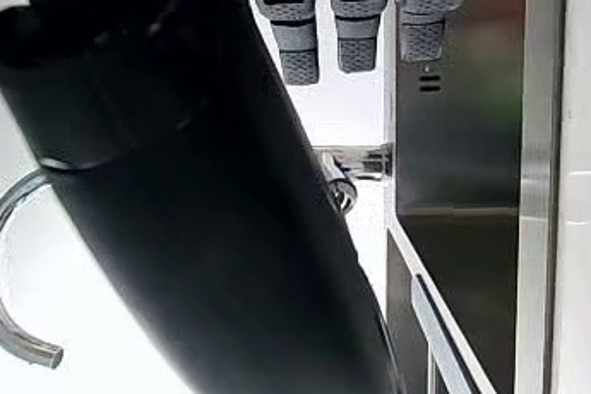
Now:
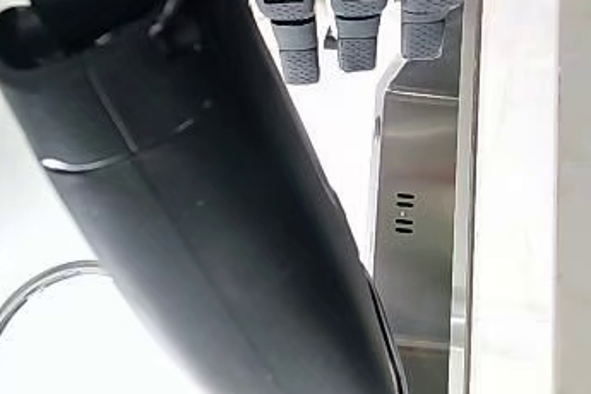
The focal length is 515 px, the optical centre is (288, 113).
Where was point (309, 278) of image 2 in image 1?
on the gripper
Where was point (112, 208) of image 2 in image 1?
on the gripper
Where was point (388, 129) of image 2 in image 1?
out of view
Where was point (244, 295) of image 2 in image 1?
moved
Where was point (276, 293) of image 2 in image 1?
on the gripper
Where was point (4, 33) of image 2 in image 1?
on the gripper
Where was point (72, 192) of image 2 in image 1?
on the gripper
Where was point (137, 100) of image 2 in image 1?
on the gripper
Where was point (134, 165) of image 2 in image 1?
on the gripper
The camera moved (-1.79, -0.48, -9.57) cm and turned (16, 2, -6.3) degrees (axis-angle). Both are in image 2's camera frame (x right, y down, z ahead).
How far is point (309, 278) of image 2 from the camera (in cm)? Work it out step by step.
In image 1: it moves with the camera, so can't triangulate
Estimated depth ~ 7.9 cm
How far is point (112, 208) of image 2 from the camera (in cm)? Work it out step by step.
In image 1: it moves with the camera, so can't triangulate
Estimated depth ~ 6.8 cm
